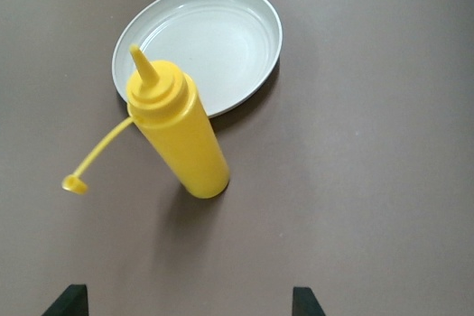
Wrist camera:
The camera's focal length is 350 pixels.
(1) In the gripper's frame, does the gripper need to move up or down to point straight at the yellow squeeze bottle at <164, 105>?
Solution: up
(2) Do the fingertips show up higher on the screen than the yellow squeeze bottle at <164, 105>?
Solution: no
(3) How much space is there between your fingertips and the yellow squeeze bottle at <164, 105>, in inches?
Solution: 4.4in
